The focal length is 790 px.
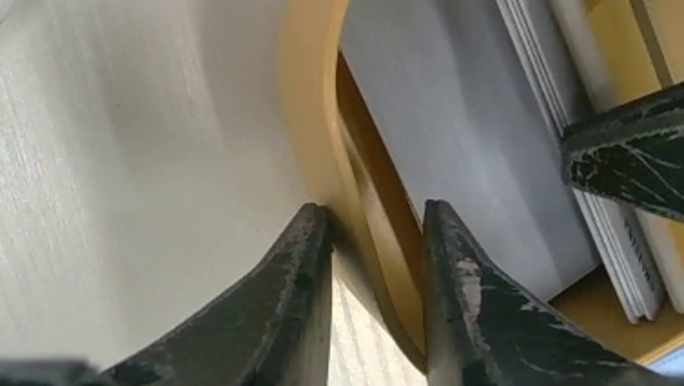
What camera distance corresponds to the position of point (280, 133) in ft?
0.541

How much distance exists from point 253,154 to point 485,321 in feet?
0.281

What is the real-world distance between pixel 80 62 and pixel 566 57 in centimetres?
9.4

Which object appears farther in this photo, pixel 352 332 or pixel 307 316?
pixel 352 332

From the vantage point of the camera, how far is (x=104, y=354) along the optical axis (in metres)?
0.163

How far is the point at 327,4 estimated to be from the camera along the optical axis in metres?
0.120

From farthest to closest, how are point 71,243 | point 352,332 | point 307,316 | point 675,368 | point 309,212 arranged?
point 675,368
point 352,332
point 71,243
point 309,212
point 307,316

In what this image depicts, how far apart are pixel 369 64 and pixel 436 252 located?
0.162 feet

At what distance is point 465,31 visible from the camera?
15.3cm

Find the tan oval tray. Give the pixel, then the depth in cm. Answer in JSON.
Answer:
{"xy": [305, 31], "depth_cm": 12.9}

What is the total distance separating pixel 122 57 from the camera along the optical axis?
5.98 inches

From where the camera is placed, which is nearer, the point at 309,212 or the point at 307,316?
the point at 307,316

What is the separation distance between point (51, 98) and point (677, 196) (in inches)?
4.50

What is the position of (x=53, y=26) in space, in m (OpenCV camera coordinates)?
(-0.053, -0.031, 0.147)

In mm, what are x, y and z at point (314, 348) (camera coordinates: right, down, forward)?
(-3, 19, 101)

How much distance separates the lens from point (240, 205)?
16.6 centimetres

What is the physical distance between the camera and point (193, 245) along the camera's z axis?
164 mm

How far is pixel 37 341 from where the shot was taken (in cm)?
15.9
